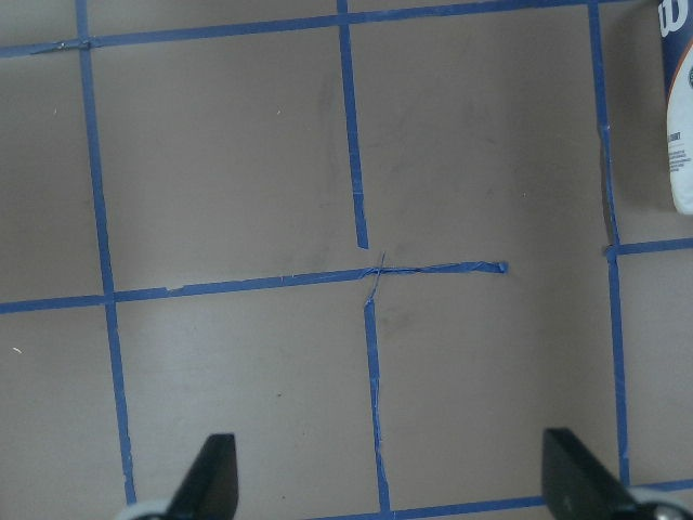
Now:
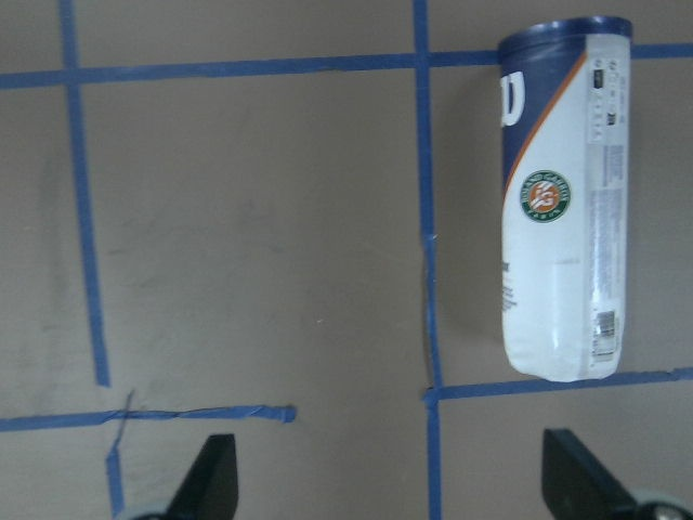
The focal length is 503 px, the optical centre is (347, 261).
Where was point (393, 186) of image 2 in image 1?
[576, 90]
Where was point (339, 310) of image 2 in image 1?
[539, 185]
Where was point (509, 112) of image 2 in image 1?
[673, 21]
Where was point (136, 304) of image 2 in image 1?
[389, 185]
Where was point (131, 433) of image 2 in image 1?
[383, 285]
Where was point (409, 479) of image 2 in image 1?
[597, 321]
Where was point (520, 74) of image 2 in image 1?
out of view
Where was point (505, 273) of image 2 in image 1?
[675, 142]
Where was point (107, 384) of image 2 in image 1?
[366, 246]
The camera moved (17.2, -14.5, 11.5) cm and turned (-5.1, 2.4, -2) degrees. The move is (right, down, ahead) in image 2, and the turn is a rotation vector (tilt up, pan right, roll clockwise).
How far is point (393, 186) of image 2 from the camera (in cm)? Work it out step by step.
In image 1: (576, 90)
Lens distortion: small
Corrected for the turn = (576, 90) rotated by (5.1, -2.4, 2) degrees = (565, 50)
Parallax in x = 565 - 393 = 172 px
Pixels from centre = 565 - 347 = 218 px
Depth = (focal length * move right - pixels from centre * move ahead) / parallax = (503 * 17.2 - 218 * 11.5) / 172 = (8651.6 - 2507) / 172 = 6144.6 / 172 = 35.7 cm
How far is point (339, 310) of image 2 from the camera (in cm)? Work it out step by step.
In image 1: (539, 185)
Lens distortion: small
Corrected for the turn = (539, 185) rotated by (5.1, -2.4, 2) degrees = (522, 146)
Parallax in x = 522 - 339 = 183 px
Pixels from centre = 522 - 347 = 175 px
Depth = (focal length * move right - pixels from centre * move ahead) / parallax = (503 * 17.2 - 175 * 11.5) / 183 = (8651.6 - 2012.5) / 183 = 6639.1 / 183 = 36.3 cm
